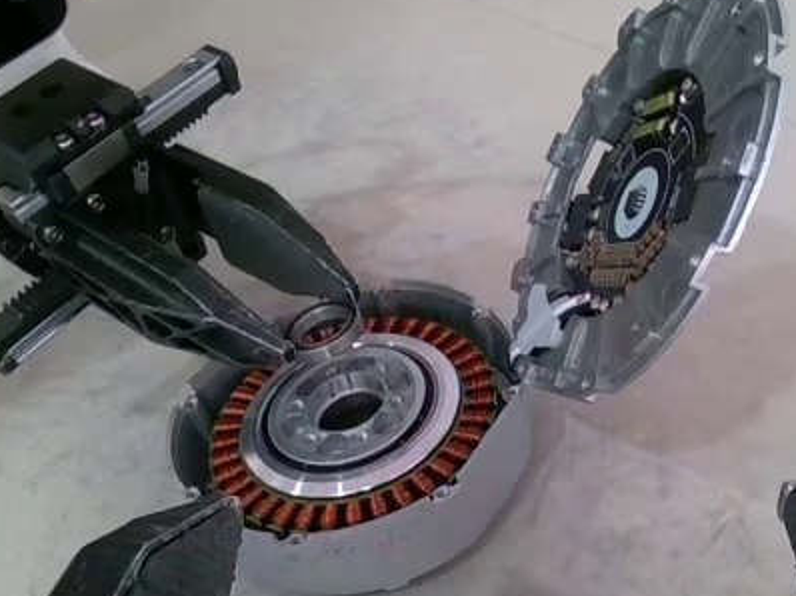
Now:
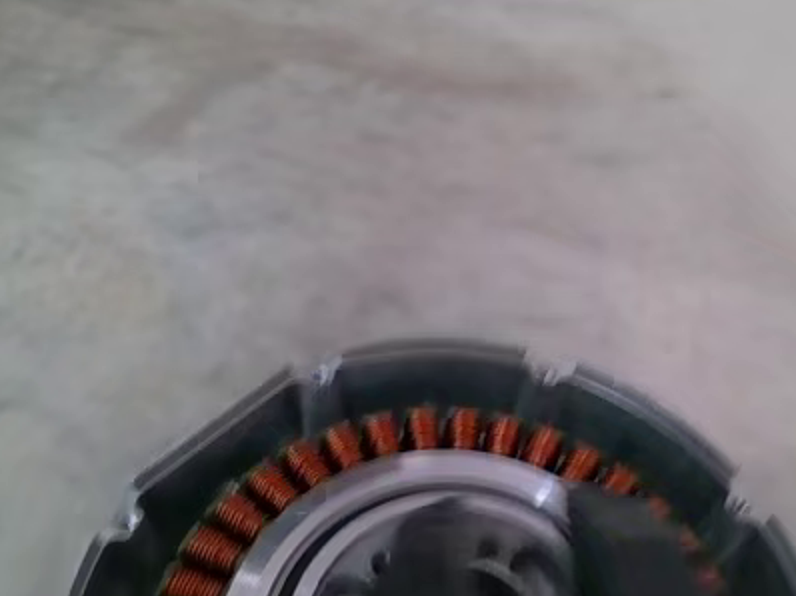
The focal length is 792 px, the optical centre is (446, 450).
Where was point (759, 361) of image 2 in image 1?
hidden
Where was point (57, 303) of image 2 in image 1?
[154, 361]
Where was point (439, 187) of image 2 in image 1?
[352, 235]
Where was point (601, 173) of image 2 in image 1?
[449, 194]
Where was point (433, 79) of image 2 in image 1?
[342, 178]
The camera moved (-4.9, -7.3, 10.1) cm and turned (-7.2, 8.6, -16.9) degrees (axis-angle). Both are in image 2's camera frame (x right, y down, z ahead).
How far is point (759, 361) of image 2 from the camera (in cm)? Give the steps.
Same point in image 1: hidden, so can't triangulate
Depth by eye ~ 16.8 cm
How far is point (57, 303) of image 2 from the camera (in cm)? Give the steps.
Same point in image 1: (154, 361)
Lens distortion: small
Without the rotation = (154, 361) rotated by (7.2, -8.6, 16.9) degrees = (59, 141)
Disparity in y = 141 - 303 = -162 px
Pixels from centre = 141 - 450 = -309 px
Depth = (focal length * move down - pixels from centre * move ahead) / disparity = (792 * (-7.3) - (-309) * 10.1) / (-162) = (-5781.6 - (-3120.9)) / (-162) = -2660.7 / (-162) = 16.4 cm
